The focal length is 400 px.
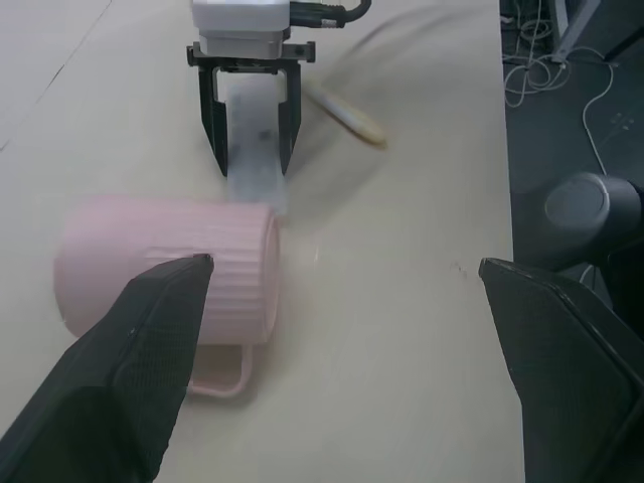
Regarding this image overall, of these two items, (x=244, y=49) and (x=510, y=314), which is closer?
(x=510, y=314)

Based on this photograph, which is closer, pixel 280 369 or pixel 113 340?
pixel 113 340

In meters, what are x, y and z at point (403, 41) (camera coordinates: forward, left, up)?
(0.385, -0.079, 0.197)

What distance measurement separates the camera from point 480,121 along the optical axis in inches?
13.19

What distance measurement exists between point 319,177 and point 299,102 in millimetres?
58

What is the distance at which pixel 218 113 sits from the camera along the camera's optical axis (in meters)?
0.283

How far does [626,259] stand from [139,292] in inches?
18.29

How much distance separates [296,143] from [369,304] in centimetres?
14.8

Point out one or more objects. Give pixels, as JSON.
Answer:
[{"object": "clear plastic case", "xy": [254, 140]}]

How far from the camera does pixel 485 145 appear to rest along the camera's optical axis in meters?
0.323

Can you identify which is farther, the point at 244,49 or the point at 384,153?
the point at 384,153

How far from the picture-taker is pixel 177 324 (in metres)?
0.077

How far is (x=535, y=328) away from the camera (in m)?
0.077

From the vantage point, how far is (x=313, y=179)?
308mm

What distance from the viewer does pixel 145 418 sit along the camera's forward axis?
64 millimetres

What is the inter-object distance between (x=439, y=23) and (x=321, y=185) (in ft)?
0.766

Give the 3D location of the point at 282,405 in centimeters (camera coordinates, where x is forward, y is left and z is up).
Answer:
(22.9, 2.3, -9.4)

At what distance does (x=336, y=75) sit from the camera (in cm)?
36.3
